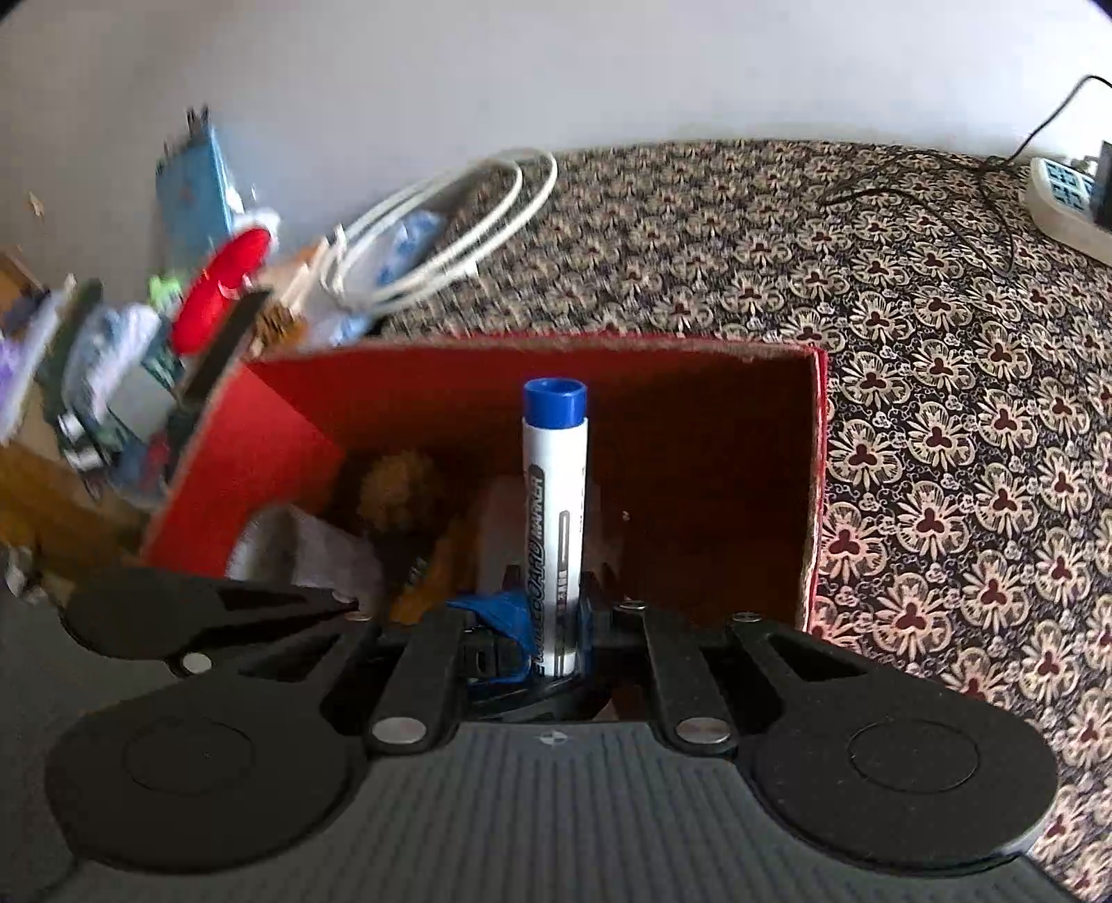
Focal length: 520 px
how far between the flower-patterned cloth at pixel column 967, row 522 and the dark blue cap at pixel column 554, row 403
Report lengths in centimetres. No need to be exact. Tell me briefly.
Around 23 cm, point to point.
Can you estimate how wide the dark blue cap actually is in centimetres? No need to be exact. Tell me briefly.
About 1 cm across.
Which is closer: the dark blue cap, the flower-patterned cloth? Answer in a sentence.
The dark blue cap is in front.
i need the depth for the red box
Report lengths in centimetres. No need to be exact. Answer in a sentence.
It's roughly 19 cm from the lens.
